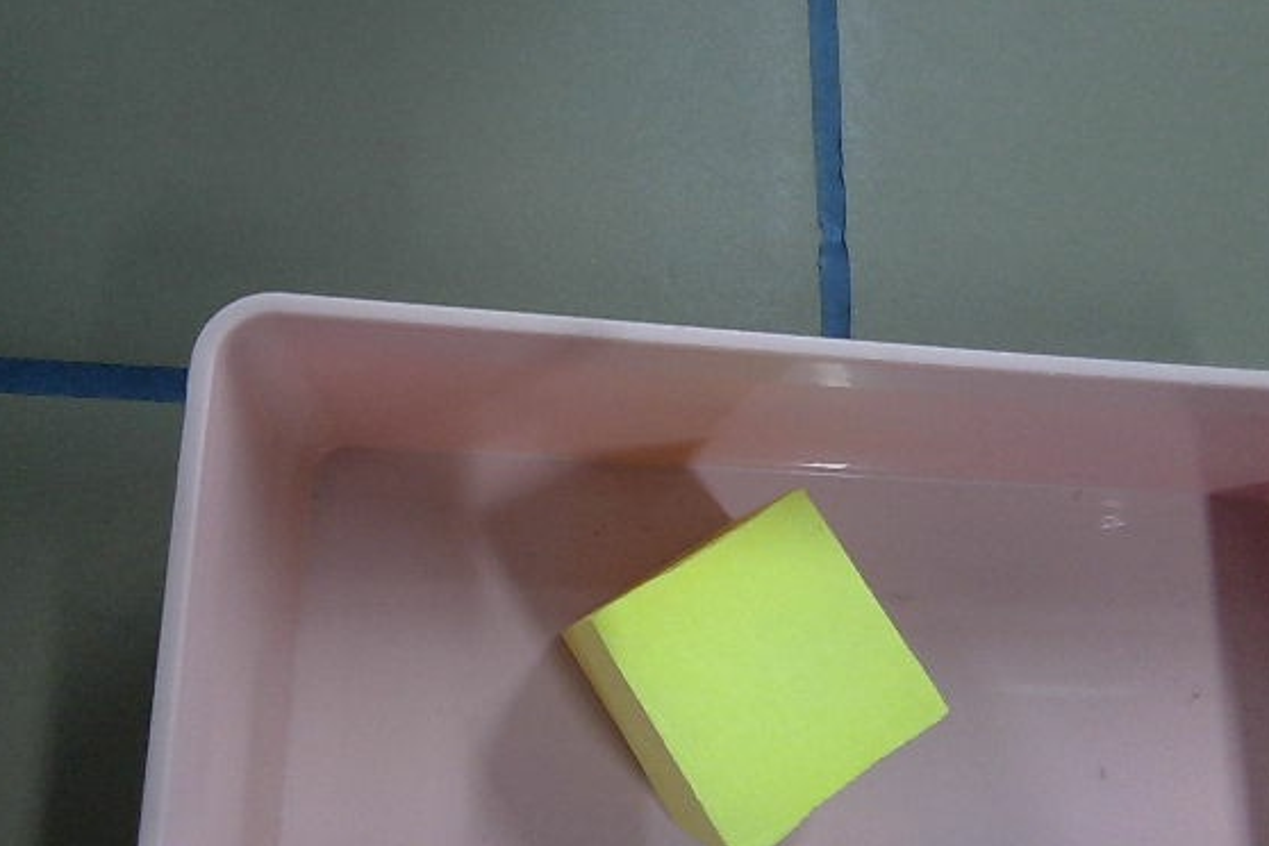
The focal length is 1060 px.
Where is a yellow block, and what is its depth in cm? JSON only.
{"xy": [756, 674], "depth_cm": 24.3}
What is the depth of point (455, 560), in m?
0.297
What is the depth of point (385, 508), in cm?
29.7
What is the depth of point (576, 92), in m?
0.335
